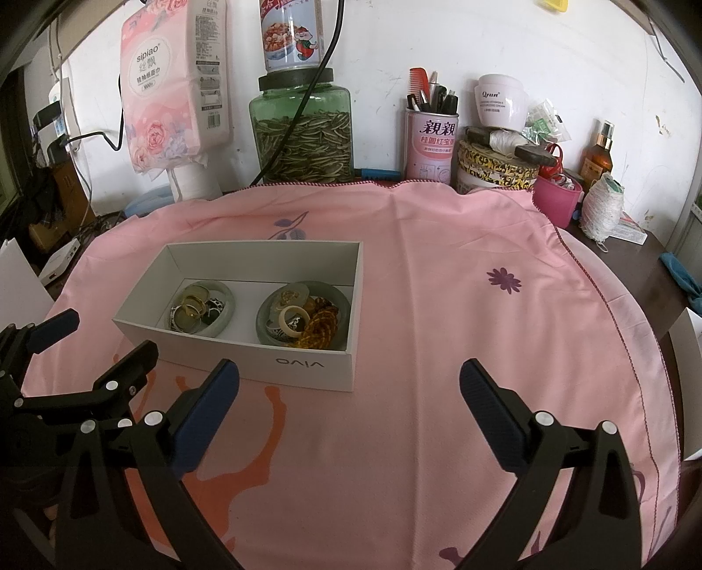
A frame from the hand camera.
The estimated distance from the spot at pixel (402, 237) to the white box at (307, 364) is 17 centimetres.
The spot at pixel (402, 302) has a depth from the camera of 21 centimetres.
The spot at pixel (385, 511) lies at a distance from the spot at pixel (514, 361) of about 13 centimetres.
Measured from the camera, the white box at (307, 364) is 14 centimetres away.
